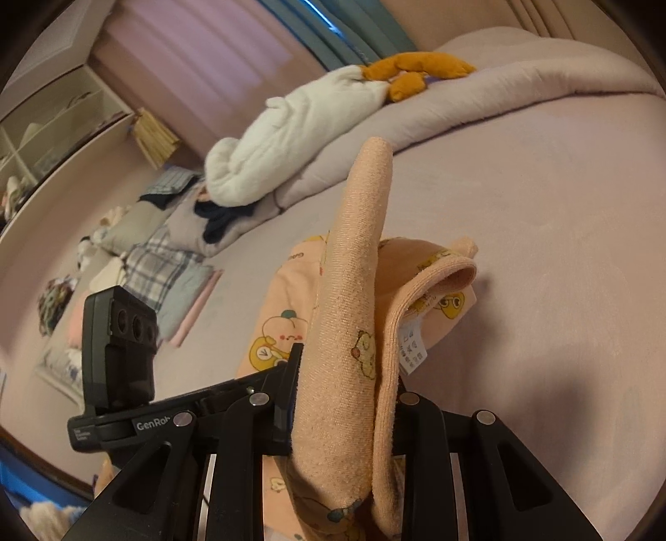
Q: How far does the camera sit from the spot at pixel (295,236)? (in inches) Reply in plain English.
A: The spot at pixel (295,236) lies at roughly 18.5in from the camera.
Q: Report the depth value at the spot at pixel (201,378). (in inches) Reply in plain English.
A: In camera coordinates, the spot at pixel (201,378) has a depth of 15.0in.
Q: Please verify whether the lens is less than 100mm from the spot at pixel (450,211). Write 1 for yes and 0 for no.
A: 0
